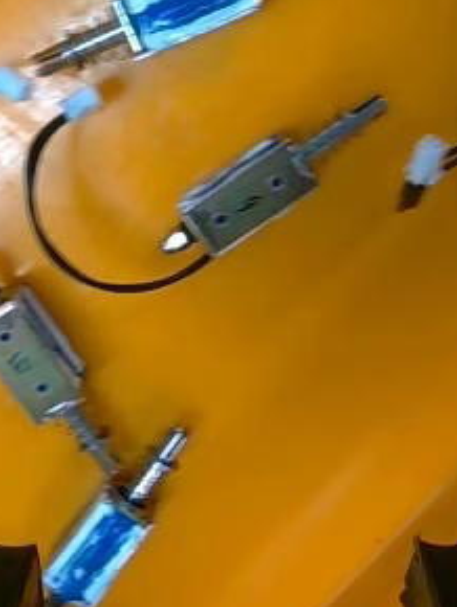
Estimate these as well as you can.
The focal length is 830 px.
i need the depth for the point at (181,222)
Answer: 19.7 cm
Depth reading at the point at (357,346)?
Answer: 20.9 cm
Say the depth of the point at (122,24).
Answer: 16.8 cm
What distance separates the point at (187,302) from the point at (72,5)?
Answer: 7.6 cm
